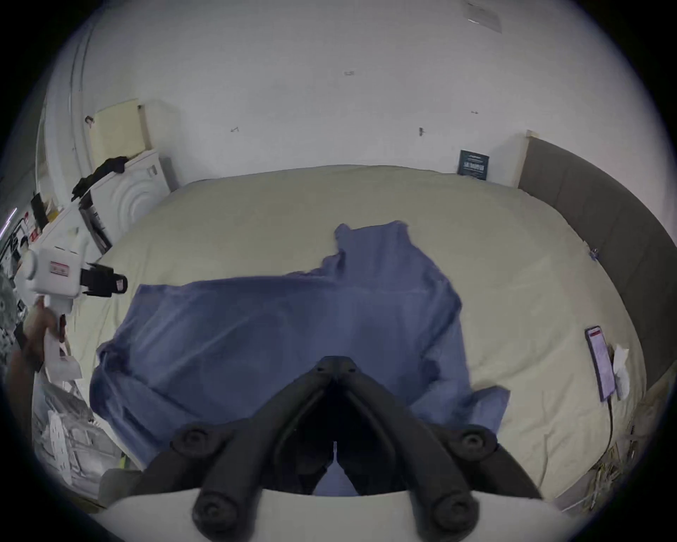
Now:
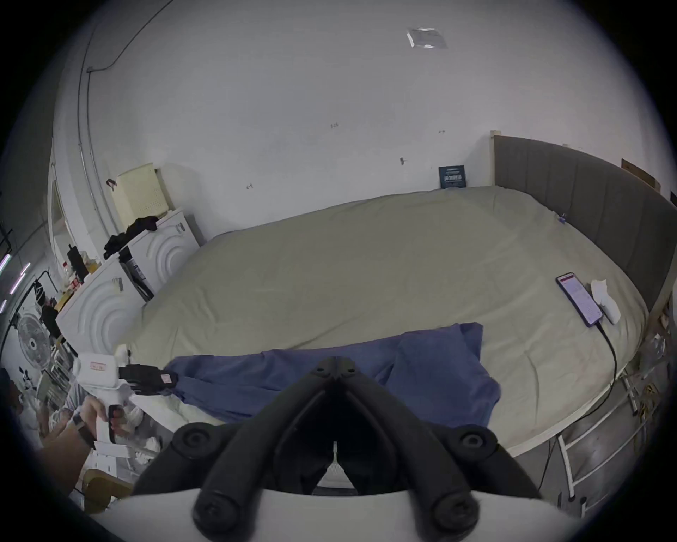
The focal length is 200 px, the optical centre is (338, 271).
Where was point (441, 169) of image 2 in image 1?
[463, 154]
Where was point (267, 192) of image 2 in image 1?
[253, 139]
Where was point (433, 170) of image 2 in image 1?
[454, 151]
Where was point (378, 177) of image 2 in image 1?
[388, 144]
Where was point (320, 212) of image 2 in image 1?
[310, 170]
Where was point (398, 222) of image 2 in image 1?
[407, 200]
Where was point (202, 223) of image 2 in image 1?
[179, 167]
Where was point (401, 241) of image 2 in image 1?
[409, 228]
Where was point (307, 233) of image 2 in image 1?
[286, 192]
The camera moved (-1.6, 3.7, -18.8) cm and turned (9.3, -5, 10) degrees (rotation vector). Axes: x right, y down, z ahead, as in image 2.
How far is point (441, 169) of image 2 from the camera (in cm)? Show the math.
Same point in image 1: (463, 154)
Lens distortion: too large to triangulate
Depth by eye ≈ 100.2 cm
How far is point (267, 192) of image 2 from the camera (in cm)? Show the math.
Same point in image 1: (253, 139)
Lens distortion: too large to triangulate
Depth by eye ≈ 120.1 cm
